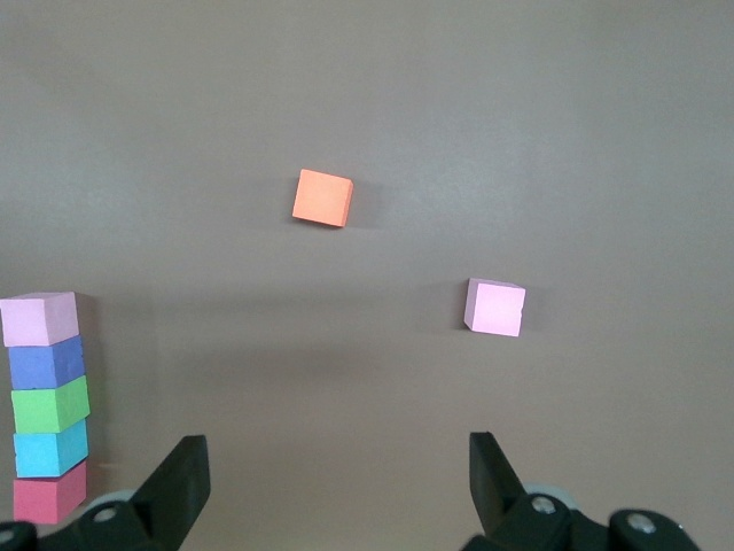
Does the camera see the pink block at column 494, row 307 from a shorter distance than the spot at pixel column 127, row 504? Return JSON. -> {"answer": false}
orange block visible? Return JSON. -> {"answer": true}
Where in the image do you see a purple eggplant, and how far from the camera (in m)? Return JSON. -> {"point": null, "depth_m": null}
depth of the spot at pixel column 69, row 177
(Unit: m) Return JSON. -> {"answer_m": 0.608}
